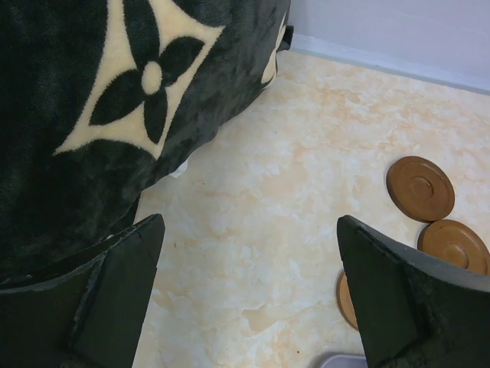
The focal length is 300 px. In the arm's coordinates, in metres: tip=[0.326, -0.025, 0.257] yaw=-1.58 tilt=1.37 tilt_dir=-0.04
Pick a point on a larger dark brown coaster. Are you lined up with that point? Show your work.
Larger dark brown coaster: pixel (421, 191)
Going straight down, the gripper lands at: (220, 293)
Gap right in the picture ≈ 0.304 m
Gap up in the picture ≈ 0.159 m
Picture right, in the arm's axes = (cos(yaw), sin(yaw)) = (cos(-1.58), sin(-1.58)) = (-0.009, -1.000)
Picture up, in the arm's axes = (-sin(yaw), cos(yaw)) = (1.000, -0.009)
Move = gap right × picture right + gap up × picture up = 0.304 × (-0.009, -1.000) + 0.159 × (1.000, -0.009) = (0.156, -0.305) m
New position = tip + move = (0.326, -0.025) + (0.156, -0.305) = (0.482, -0.330) m
Length of the move = √(0.156² + (-0.305)²) = 0.343 m
Lined up (within 0.02 m)? 0.343 ≥ 0.02, so no
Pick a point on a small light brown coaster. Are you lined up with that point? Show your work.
Small light brown coaster: pixel (341, 284)
Going straight down, the gripper lands at: (220, 293)
Gap right in the picture ≈ 0.153 m
Gap up in the picture ≈ 0.015 m
Picture right, in the arm's axes = (cos(yaw), sin(yaw)) = (cos(-1.58), sin(-1.58)) = (-0.009, -1.000)
Picture up, in the arm's axes = (-sin(yaw), cos(yaw)) = (1.000, -0.009)
Move = gap right × picture right + gap up × picture up = 0.153 × (-0.009, -1.000) + 0.015 × (1.000, -0.009) = (0.014, -0.153) m
New position = tip + move = (0.326, -0.025) + (0.014, -0.153) = (0.340, -0.178) m
Length of the move = √(0.014² + (-0.153)²) = 0.154 m
Lined up (within 0.02 m)? 0.154 ≥ 0.02, so no
